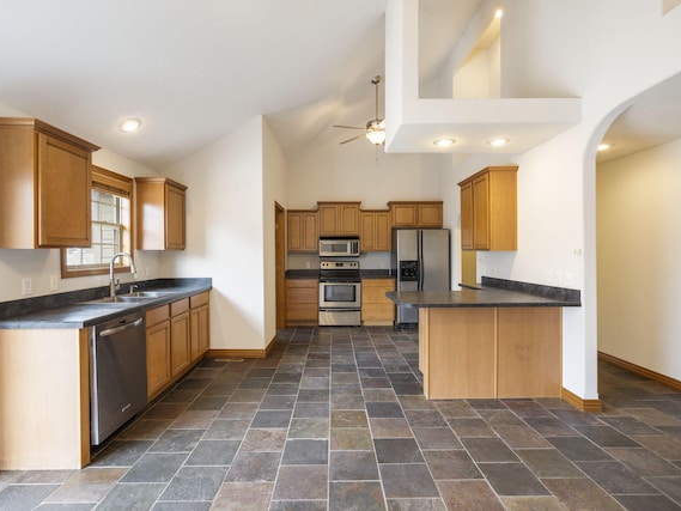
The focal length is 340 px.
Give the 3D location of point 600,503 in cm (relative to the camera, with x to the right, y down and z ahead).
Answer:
(133, 127, 177)

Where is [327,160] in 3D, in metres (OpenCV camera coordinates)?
(-0.26, -1.88, 6.82)

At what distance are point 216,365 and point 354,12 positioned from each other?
3927 millimetres

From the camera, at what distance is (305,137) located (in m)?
5.71

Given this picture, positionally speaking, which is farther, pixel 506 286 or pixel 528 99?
pixel 506 286

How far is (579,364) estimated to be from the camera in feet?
9.48

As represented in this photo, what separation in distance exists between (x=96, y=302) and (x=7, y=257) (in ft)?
2.50

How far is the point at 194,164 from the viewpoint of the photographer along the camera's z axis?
13.8ft

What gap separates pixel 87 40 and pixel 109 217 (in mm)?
1899

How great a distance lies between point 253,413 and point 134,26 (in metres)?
2.88

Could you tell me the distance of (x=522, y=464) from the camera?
2096mm

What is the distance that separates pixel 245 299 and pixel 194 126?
205cm

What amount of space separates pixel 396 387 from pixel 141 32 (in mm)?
3516

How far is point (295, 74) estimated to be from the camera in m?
3.62

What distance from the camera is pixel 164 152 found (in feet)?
12.7

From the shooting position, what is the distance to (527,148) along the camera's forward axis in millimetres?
3488

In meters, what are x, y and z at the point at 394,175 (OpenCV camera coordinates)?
(1.07, -1.59, 6.83)

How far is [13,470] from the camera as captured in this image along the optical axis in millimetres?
2072

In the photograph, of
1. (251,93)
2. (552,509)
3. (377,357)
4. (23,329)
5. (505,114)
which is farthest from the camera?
(377,357)

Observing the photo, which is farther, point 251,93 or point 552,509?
point 251,93

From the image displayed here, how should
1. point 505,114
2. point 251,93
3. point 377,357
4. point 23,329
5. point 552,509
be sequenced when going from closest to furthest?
point 552,509, point 23,329, point 505,114, point 251,93, point 377,357

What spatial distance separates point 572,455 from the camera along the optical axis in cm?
220

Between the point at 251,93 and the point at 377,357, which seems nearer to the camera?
the point at 251,93
